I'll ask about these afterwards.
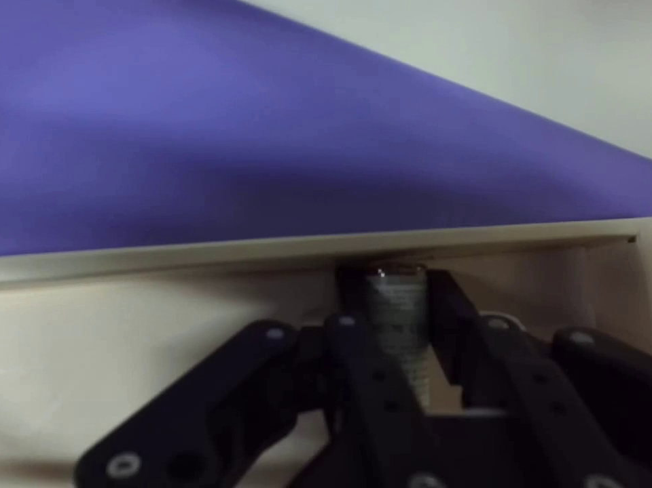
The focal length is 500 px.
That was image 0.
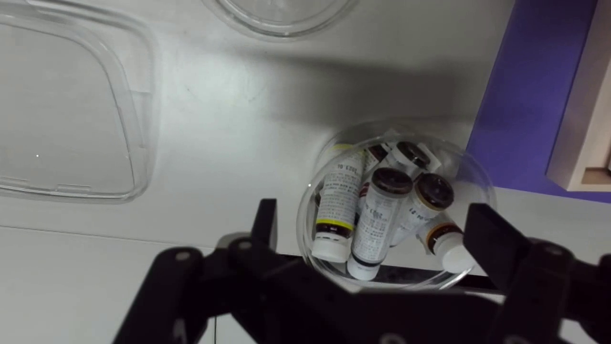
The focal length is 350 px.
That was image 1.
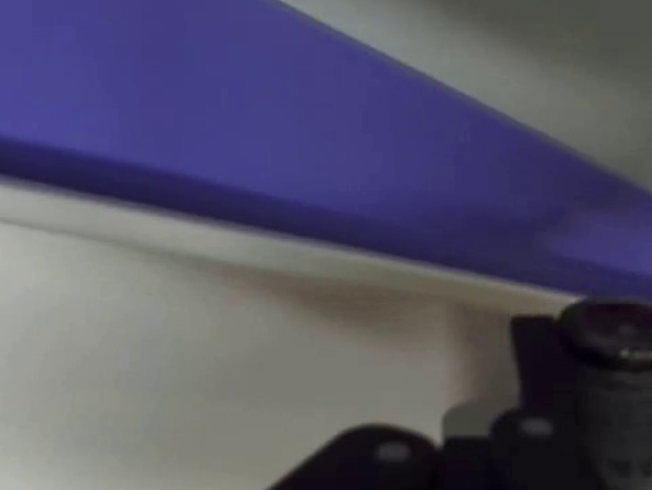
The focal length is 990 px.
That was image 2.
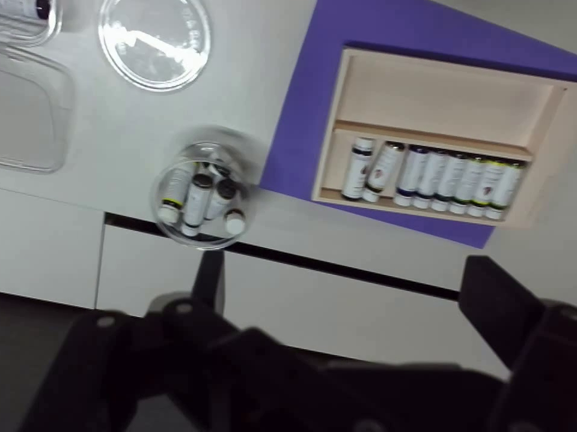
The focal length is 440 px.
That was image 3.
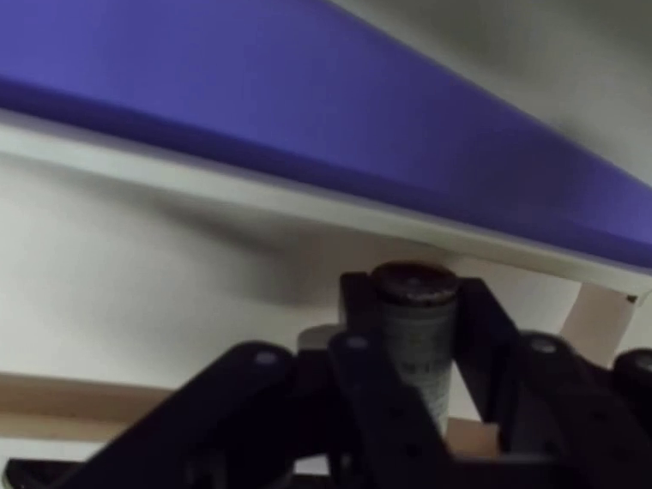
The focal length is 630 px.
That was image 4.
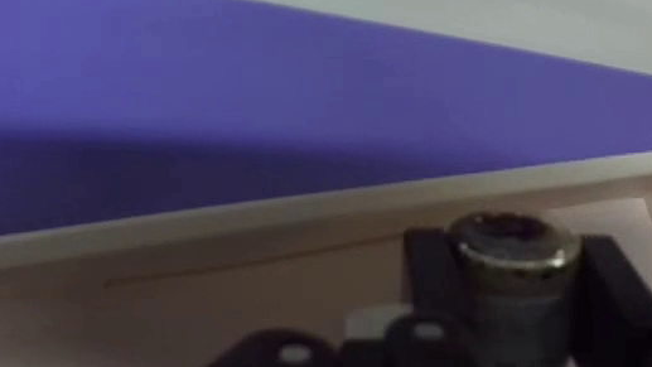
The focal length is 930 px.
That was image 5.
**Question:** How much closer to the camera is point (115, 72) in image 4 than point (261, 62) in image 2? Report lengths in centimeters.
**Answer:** 6.1 cm

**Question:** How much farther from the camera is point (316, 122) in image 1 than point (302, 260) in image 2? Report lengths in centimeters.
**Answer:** 4.1 cm

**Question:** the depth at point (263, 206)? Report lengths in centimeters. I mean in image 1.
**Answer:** 14.6 cm

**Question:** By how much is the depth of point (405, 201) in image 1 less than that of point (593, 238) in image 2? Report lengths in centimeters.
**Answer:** 4.4 cm

